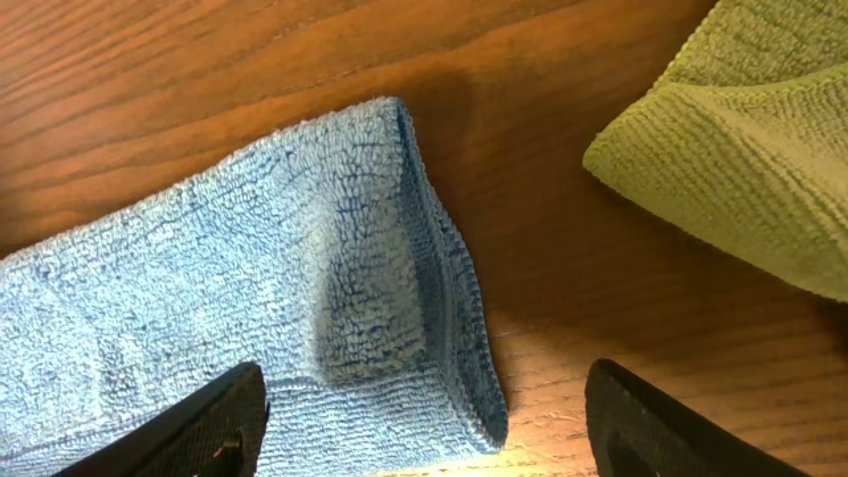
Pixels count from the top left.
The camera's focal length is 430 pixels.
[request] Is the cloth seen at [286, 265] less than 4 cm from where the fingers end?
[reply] no
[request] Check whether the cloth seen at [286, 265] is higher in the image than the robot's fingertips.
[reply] yes
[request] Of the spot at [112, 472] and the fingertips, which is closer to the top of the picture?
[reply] the fingertips
